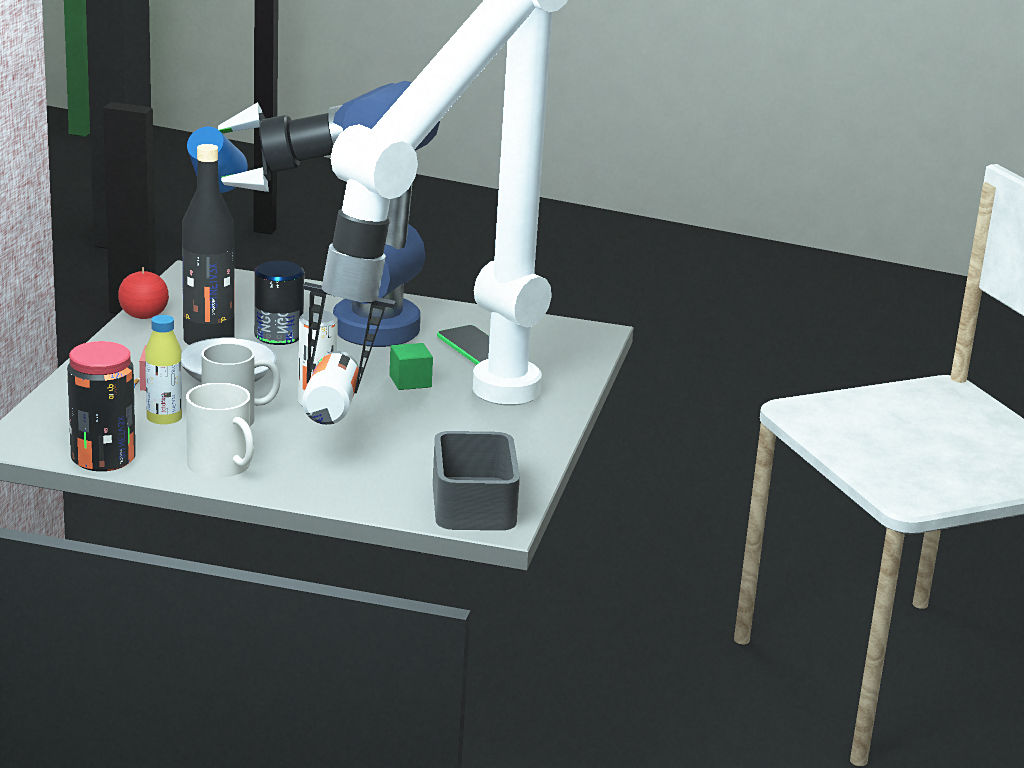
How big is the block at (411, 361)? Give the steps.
Physical span ~ 6.4 cm
Opposite edges: (411, 344), (411, 388)
Apparent span = 388 - 344 = 44 px
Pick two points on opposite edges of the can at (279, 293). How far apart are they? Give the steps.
Physical span ~ 12.4 cm
Opposite edges: (279, 261), (279, 344)
Apparent span = 344 - 261 = 83 px
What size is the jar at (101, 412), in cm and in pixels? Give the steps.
Physical span ~ 16.7 cm
Opposite edges: (99, 341), (103, 470)
Apparent span = sqrt((103 - 99)**2 + (470 - 341)**2) = 129 px
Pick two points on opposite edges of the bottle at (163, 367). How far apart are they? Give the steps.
Physical span ~ 15.2 cm
Opposite edges: (163, 315), (163, 423)
Apparent span = 423 - 315 = 108 px
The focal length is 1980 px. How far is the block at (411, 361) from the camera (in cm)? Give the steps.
Depth = focal length * physical span / apparent span = 1980 * 6.4 / 44 = 288.0 cm
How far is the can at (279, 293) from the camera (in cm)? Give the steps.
Depth = focal length * physical span / apparent span = 1980 * 12.4 / 83 = 295.8 cm
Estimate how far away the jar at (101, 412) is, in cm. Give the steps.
Depth = focal length * physical span / apparent span = 1980 * 16.7 / 129 = 256.3 cm
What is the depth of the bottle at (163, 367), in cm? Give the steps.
Depth = focal length * physical span / apparent span = 1980 * 15.2 / 108 = 278.7 cm
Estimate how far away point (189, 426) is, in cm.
256.8
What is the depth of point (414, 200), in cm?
547.7
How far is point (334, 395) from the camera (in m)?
2.535
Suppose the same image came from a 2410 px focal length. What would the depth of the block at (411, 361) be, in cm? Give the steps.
Depth = focal length * physical span / apparent span = 2410 * 6.4 / 44 = 350.5 cm
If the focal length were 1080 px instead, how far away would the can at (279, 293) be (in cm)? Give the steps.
Depth = focal length * physical span / apparent span = 1080 * 12.4 / 83 = 161.3 cm
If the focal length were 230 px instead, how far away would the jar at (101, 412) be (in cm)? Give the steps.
Depth = focal length * physical span / apparent span = 230 * 16.7 / 129 = 29.8 cm
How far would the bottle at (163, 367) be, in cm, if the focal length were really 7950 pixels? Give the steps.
Depth = focal length * physical span / apparent span = 7950 * 15.2 / 108 = 1118.9 cm
